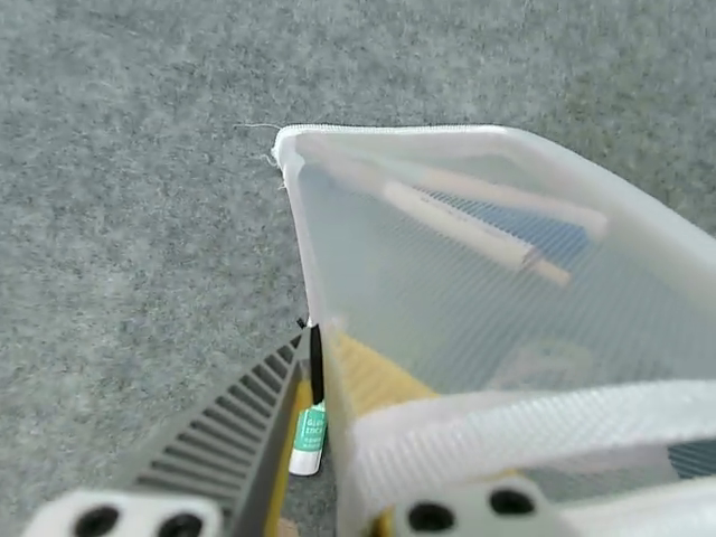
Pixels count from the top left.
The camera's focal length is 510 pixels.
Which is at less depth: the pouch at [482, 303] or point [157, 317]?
the pouch at [482, 303]
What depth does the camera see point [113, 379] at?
24.8 centimetres
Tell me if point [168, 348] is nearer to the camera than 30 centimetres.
yep
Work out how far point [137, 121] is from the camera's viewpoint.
23.7 centimetres
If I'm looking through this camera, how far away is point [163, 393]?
25.2 centimetres
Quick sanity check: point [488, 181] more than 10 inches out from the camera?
nope
